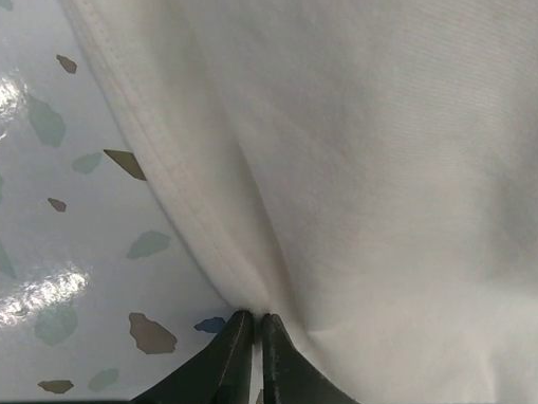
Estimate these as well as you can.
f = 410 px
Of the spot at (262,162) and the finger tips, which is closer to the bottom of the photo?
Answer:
the finger tips
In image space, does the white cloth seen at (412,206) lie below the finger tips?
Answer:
no
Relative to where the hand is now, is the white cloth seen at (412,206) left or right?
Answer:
right
